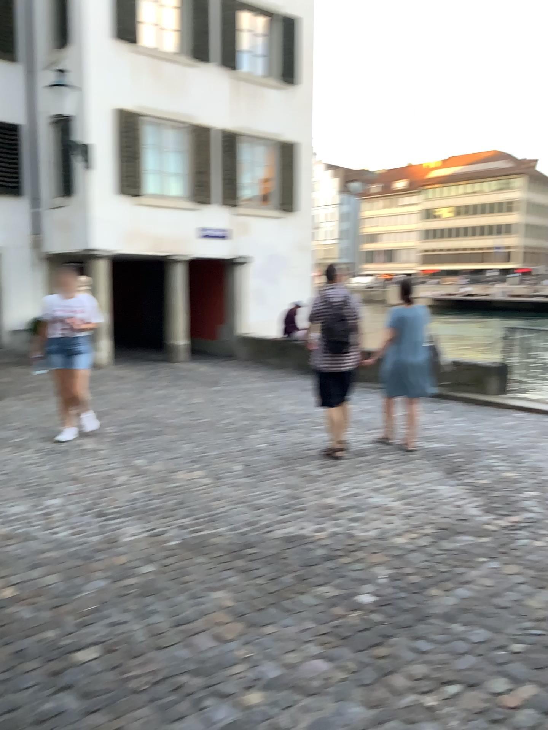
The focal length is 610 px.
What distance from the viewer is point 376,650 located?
2451mm

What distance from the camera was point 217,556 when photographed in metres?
3.29

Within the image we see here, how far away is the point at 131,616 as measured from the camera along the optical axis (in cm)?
268

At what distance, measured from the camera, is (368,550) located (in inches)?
134

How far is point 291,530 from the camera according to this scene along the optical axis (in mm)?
3682

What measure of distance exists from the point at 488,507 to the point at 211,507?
1883mm

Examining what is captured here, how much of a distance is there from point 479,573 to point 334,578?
0.77 meters

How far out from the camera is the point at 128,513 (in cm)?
389

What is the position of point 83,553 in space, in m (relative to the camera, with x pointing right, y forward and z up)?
(-1.03, 3.30, -1.06)

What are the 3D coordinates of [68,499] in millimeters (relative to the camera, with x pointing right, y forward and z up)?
(-1381, 4117, -961)

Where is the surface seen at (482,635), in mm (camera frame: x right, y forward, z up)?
(888, 2580, -1183)

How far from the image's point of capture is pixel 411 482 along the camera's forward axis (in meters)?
4.71

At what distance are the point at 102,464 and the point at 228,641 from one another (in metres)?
2.71

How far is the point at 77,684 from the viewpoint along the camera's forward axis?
2211 millimetres

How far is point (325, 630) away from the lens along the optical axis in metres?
2.59

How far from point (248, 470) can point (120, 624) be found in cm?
237
